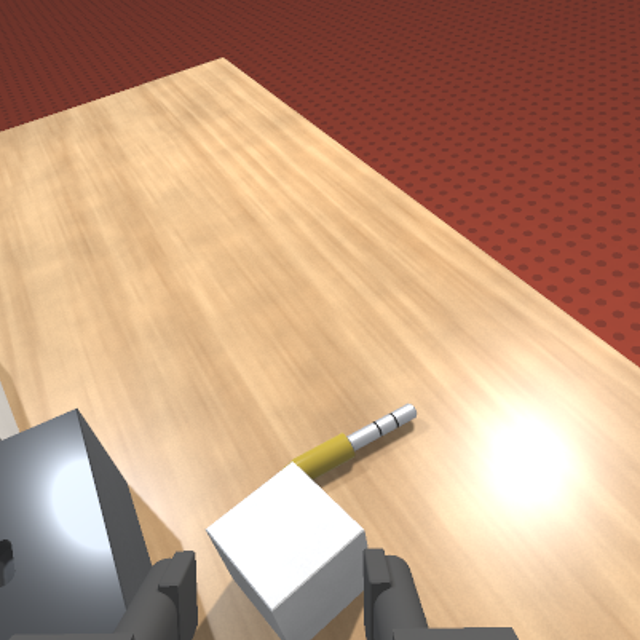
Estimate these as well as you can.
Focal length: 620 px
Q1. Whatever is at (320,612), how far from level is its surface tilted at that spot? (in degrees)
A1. 90

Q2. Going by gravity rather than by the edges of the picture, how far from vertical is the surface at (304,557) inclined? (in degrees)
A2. 90

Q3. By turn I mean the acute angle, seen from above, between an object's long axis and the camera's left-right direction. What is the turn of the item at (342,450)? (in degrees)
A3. 28

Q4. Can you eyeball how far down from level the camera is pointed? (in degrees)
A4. 42

